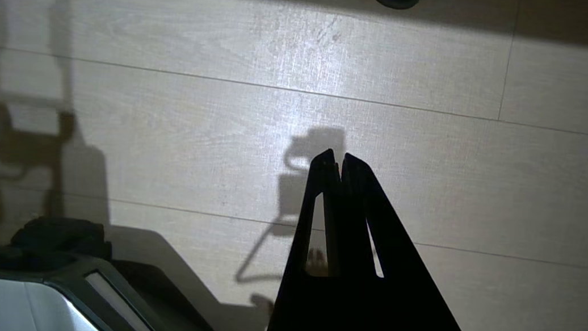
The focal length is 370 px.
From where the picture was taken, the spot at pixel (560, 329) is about 0.52 m away.
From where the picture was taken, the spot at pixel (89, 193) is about 0.55 m away.
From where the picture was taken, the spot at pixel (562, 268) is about 0.51 m away.
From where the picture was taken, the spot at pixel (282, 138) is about 0.53 m away.
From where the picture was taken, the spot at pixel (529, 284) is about 0.52 m away.
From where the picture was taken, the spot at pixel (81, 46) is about 0.54 m away.
